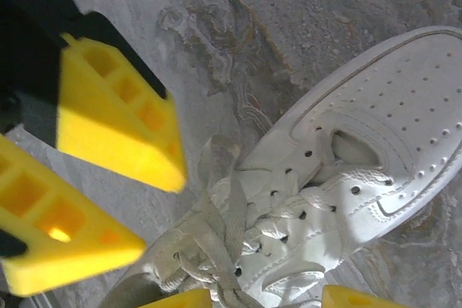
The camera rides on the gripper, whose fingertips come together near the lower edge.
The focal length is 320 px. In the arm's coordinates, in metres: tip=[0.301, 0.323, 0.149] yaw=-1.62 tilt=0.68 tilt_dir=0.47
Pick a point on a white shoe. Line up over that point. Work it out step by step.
White shoe: pixel (380, 135)
Going straight down, the gripper lands at: (317, 271)
Gap right in the image ≈ 0.033 m
Gap up in the image ≈ 0.062 m
Image right, in the arm's axes = (cos(yaw), sin(yaw)) = (cos(-1.62), sin(-1.62)) = (-0.049, -0.999)
Image up, in the arm's axes = (-sin(yaw), cos(yaw)) = (0.999, -0.049)
Move = gap right × image right + gap up × image up = 0.033 × (-0.049, -0.999) + 0.062 × (0.999, -0.049) = (0.060, -0.036) m
Goal = tip + move = (0.301, 0.323) + (0.060, -0.036) = (0.361, 0.287) m
Length of the move = √(0.060² + (-0.036)²) = 0.070 m
Already lined up (within 0.02 m)? 0.070 ≥ 0.02, so no
